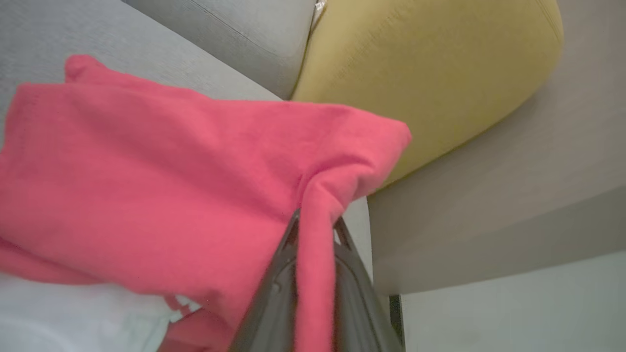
What's the camera's distance to pixel (544, 119)?
(1) 0.376 m
(2) 0.251 m
1
how far is pixel (561, 284) from pixel (377, 246) in real life
(1) 0.356 m
(2) 0.771 m
1
Which object, pixel (561, 284) or pixel (552, 150), has more distance to the camera?
(1) pixel (561, 284)
(2) pixel (552, 150)
1
What distance is pixel (575, 74) from the camera at?
(1) 0.360 m
(2) 2.208 m
(3) 0.658 m
(4) 1.206 m
1
